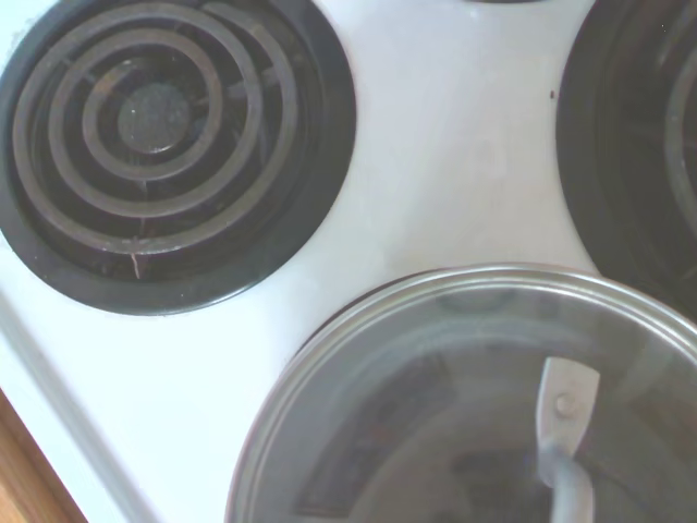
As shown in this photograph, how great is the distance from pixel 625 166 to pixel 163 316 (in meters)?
0.20

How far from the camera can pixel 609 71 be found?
0.27 m

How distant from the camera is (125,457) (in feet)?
0.85

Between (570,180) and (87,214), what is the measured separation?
199mm

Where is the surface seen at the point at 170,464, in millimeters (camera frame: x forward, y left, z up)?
(256, 73, -78)

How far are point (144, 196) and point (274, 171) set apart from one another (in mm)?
56

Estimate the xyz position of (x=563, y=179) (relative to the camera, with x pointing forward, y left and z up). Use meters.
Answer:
(0.264, -0.083, 0.035)

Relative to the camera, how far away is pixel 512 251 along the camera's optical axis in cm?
26.2

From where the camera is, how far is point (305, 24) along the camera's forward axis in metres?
0.29

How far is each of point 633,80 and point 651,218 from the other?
57 mm

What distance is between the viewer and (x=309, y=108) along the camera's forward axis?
28.1 centimetres

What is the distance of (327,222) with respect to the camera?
27.3 centimetres

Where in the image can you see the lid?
[436, 392]

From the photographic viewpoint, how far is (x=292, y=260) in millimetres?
272

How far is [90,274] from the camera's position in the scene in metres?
0.27
